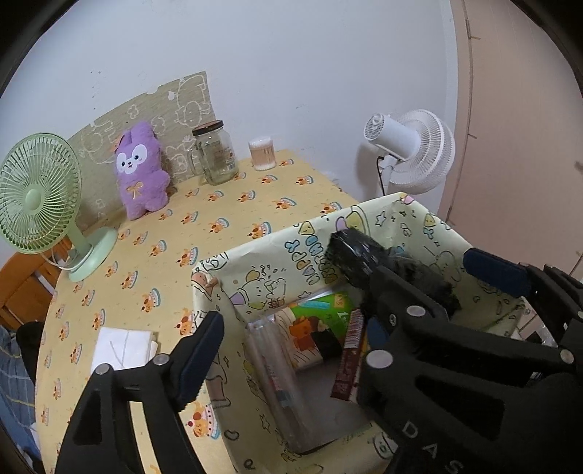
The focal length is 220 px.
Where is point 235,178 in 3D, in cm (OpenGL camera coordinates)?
(-13.7, 18.0, -49.2)

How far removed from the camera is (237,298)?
7.03 inches

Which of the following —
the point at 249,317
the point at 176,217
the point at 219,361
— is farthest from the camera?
the point at 176,217

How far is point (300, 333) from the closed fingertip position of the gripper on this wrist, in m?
0.053

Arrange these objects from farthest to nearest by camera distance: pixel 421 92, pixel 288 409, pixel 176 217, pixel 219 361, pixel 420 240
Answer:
pixel 421 92 → pixel 176 217 → pixel 420 240 → pixel 288 409 → pixel 219 361

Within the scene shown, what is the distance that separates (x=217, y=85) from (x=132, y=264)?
0.456 meters

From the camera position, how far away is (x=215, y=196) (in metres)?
0.435

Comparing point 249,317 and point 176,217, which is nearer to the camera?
point 249,317

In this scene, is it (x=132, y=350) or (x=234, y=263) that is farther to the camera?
(x=132, y=350)

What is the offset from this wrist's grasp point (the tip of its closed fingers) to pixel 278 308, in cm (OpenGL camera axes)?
(-1.4, -1.4, -7.2)

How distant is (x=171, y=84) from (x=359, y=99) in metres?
0.557

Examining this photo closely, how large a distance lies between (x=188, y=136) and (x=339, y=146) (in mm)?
467

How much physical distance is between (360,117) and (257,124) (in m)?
0.346

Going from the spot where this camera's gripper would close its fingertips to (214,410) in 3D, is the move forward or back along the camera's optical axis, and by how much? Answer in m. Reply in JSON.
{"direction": "back", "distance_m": 0.050}

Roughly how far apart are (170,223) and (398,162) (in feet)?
2.085

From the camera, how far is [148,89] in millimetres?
341

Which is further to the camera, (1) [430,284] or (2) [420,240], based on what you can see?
(2) [420,240]

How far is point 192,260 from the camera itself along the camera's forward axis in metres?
0.306

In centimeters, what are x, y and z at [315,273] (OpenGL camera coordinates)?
(1.8, -1.6, -19.3)

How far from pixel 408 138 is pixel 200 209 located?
0.574 meters

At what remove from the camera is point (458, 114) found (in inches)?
26.67

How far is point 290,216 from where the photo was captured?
1.131 feet

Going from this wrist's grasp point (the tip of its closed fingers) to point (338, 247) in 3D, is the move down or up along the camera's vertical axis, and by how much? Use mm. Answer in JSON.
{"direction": "up", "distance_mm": 41}

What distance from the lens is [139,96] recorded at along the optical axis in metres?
0.340

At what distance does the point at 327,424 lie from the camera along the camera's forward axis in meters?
0.136

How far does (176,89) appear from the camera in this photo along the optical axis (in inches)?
14.89

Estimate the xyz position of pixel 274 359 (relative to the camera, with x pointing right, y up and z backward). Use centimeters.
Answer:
(-1.5, -7.7, -15.3)
